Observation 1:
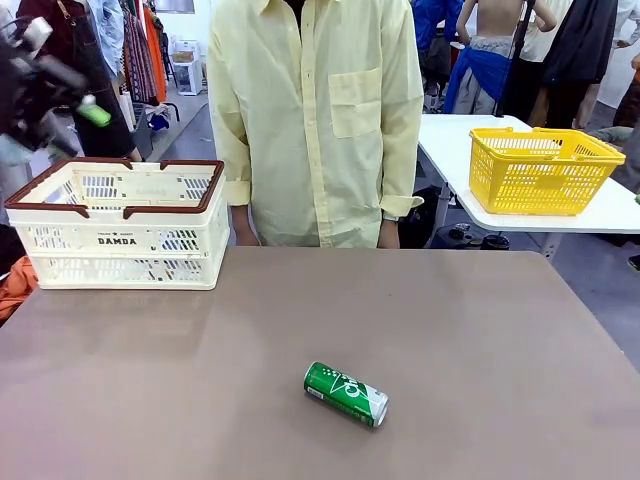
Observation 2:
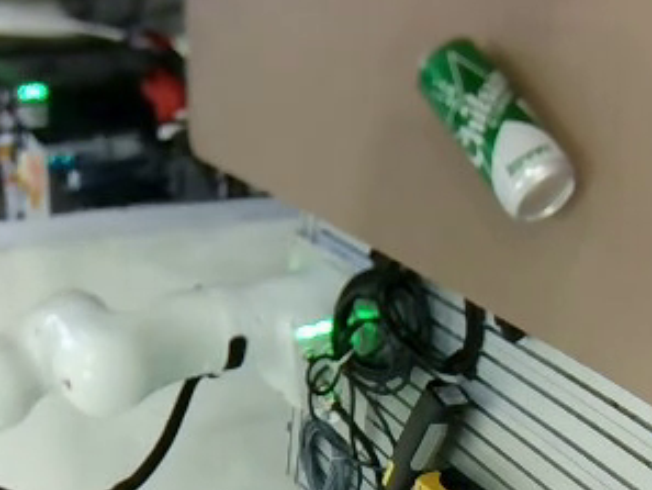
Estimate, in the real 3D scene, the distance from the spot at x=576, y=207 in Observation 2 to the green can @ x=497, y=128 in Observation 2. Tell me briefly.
Roughly 0.071 metres in a straight line.
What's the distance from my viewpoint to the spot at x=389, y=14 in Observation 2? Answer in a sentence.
The camera is 0.632 metres from the spot at x=389, y=14 in Observation 2.
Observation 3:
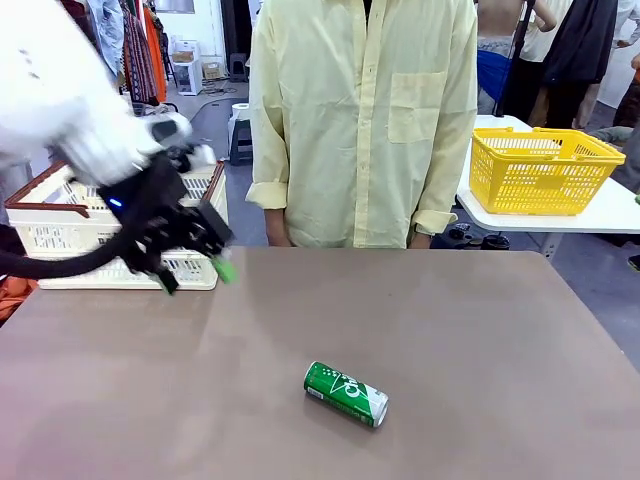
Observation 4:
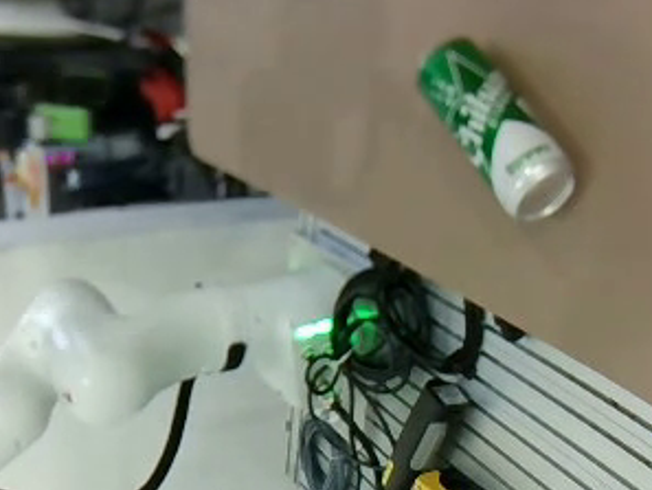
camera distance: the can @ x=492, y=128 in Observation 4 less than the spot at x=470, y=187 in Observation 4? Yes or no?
yes
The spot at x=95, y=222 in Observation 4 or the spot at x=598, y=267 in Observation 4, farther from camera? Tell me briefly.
The spot at x=95, y=222 in Observation 4.
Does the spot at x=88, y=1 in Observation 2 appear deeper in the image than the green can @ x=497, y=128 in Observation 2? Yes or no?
yes
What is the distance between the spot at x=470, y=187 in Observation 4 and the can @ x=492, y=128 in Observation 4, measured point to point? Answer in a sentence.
My estimate is 0.100 metres.
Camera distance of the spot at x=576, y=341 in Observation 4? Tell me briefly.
0.500 metres from the camera.
